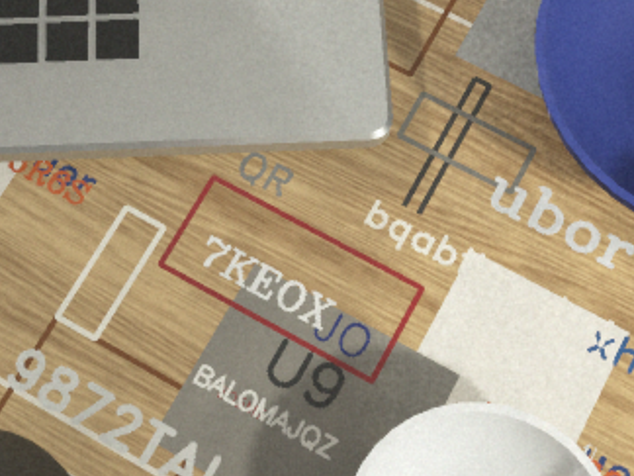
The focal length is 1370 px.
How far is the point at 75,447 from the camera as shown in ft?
1.56

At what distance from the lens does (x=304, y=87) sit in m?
0.51

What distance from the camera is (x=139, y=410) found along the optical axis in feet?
1.57

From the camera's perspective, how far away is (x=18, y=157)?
501 millimetres

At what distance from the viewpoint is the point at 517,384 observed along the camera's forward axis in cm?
48.8

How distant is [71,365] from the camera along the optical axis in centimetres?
48.3
